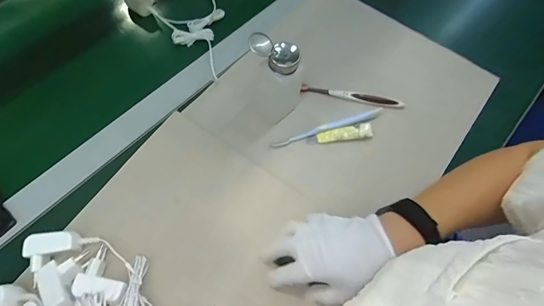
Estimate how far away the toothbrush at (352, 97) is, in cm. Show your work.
Edges: (301, 87), (404, 105)
Physical size across the line of sight ≈ 17.1 cm
Apparent size = √((404 − 301)² + (105 − 87)²) = 105 px
Focal length ≈ 330 px
Depth = focal length × physical size ÷ apparent size = 330 × 17.1 ÷ 105 = 53.7 cm
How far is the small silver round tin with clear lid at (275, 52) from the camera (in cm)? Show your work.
Edges: (248, 44), (299, 62)
Physical size across the line of sight ≈ 6.9 cm
Apparent size = √((299 − 248)² + (62 − 44)²) = 54 px
Depth = focal length × physical size ÷ apparent size = 330 × 6.9 ÷ 54 = 42.2 cm
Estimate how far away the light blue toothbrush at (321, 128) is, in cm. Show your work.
Edges: (271, 145), (381, 112)
Physical size across the line of sight ≈ 17.6 cm
Apparent size = √((381 − 271)² + (145 − 112)²) = 115 px
Depth = focal length × physical size ÷ apparent size = 330 × 17.6 ÷ 115 = 50.5 cm
